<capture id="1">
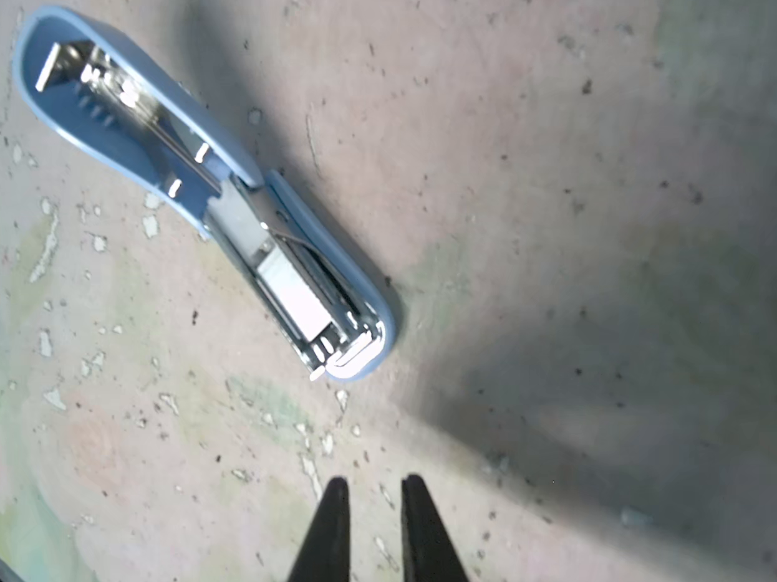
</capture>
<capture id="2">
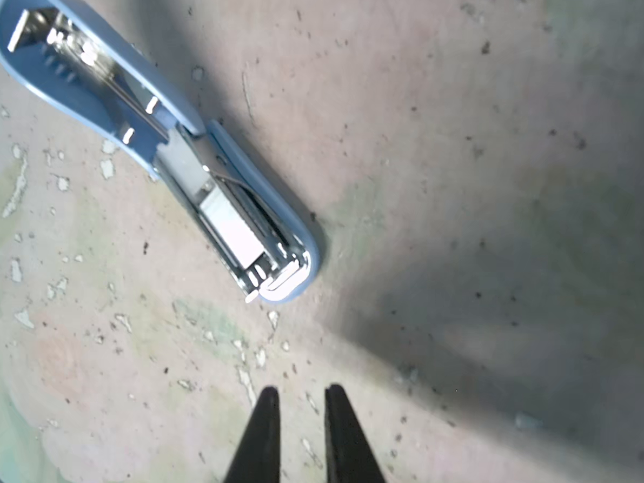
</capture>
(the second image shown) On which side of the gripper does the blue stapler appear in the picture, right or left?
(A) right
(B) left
(B) left

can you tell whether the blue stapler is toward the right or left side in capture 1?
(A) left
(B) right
(A) left

